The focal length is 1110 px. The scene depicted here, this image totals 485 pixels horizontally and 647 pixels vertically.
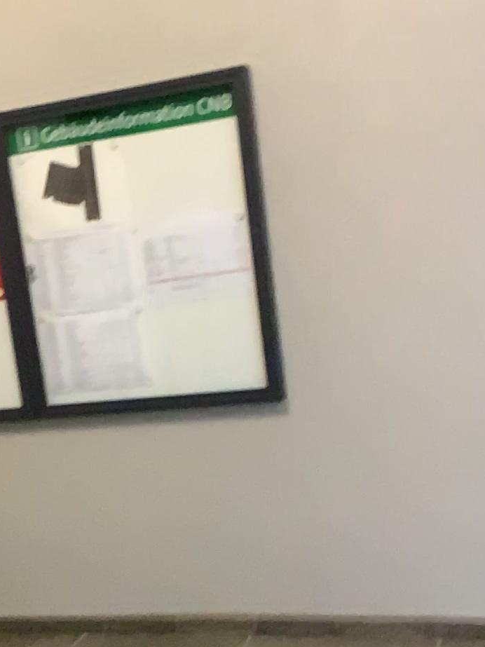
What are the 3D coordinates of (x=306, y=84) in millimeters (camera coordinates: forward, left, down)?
(3747, -204, -776)

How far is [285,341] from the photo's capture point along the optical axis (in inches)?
153

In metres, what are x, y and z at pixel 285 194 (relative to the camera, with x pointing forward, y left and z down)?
(3.81, -0.14, -0.43)

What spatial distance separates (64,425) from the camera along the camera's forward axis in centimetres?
415

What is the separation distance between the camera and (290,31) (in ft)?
12.2

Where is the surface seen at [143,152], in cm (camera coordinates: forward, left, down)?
(393, 35, -59)

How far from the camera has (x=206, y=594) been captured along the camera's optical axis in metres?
4.09

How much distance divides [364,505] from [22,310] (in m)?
1.43

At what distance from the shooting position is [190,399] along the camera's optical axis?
4002mm

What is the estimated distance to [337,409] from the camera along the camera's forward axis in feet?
12.7

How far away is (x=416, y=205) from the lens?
3703 millimetres

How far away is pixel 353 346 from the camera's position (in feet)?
12.6

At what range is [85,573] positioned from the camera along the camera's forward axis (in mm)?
4209
